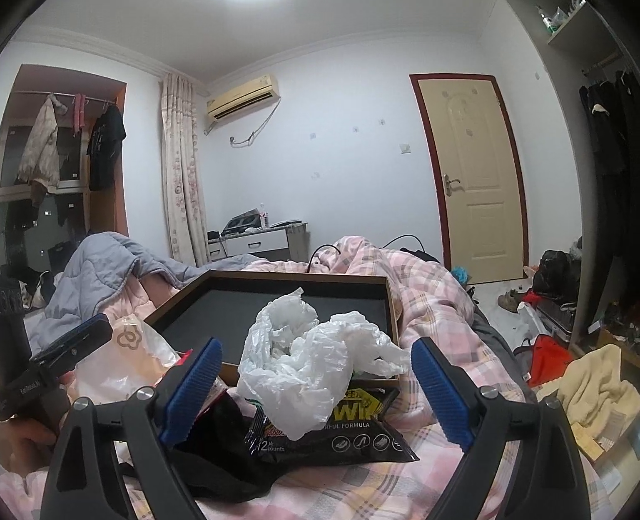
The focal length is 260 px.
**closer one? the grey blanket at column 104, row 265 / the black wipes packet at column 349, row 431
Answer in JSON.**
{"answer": "black wipes packet"}

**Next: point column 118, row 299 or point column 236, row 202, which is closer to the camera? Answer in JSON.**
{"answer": "point column 118, row 299"}

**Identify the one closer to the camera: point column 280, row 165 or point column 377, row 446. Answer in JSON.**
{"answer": "point column 377, row 446"}

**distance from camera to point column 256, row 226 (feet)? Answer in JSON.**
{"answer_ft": 6.6}

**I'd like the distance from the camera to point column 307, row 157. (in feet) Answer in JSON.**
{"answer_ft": 6.8}

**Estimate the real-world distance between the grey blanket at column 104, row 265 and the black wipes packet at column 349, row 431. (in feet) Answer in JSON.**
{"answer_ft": 2.4}

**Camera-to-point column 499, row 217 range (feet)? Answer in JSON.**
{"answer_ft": 5.6}

